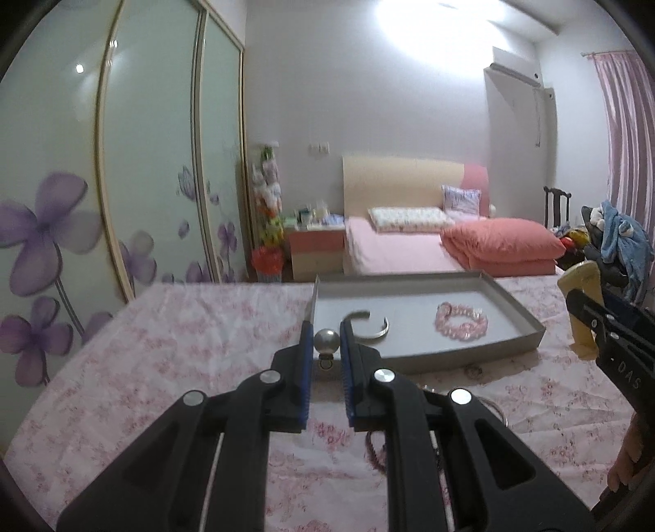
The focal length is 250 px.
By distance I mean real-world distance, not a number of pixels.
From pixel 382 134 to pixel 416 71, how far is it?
0.80 metres

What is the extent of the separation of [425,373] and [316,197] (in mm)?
2100

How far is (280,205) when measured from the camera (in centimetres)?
211.2

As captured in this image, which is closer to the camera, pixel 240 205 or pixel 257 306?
pixel 257 306

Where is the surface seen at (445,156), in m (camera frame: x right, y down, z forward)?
(1.128, -1.048, 2.043)

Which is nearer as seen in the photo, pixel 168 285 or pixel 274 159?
pixel 168 285

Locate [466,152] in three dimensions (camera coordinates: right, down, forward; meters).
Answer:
(1.370, -1.130, 2.012)

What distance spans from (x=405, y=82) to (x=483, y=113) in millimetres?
888

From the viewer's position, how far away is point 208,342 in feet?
1.04

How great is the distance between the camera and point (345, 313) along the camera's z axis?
38.1cm

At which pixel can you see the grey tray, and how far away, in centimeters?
(528, 323), 28.1 centimeters

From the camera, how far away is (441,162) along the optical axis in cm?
201.4

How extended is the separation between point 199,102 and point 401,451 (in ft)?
5.50

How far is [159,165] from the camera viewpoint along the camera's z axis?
36.81 inches

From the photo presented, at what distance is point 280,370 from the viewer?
0.272 ft

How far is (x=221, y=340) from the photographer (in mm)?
323

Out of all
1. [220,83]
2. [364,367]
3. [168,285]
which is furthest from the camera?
[220,83]

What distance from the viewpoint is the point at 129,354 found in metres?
0.27
